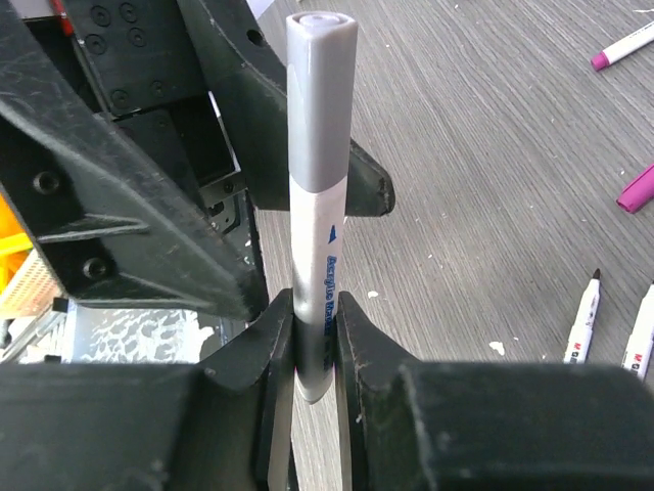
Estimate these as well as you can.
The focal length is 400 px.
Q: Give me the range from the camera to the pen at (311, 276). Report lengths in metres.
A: Close to 0.098m.
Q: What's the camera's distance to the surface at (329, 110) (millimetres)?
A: Maybe 71mm.
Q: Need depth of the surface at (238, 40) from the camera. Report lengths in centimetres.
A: 14.0cm, roughly.
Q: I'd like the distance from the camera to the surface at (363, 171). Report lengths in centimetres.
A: Depth: 12.3cm.
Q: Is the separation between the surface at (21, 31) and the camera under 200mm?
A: yes
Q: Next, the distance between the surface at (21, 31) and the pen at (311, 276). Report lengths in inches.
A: Around 3.9in.
